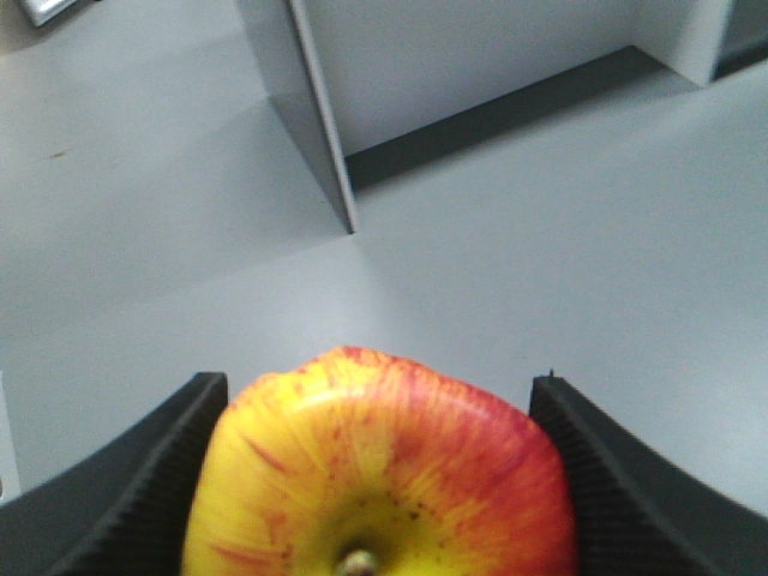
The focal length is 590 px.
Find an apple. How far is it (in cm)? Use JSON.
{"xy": [361, 462], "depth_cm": 9.0}
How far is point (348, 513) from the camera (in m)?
0.090
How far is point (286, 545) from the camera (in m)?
0.087
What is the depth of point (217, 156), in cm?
188.2
